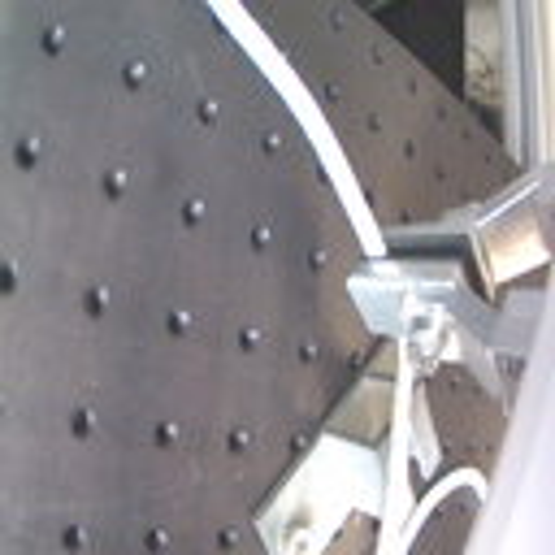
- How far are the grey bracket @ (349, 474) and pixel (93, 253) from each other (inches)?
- Around 4.1 inches.
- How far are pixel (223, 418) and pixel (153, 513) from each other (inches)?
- Around 1.2 inches.
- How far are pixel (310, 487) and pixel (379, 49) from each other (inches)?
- Around 5.4 inches.
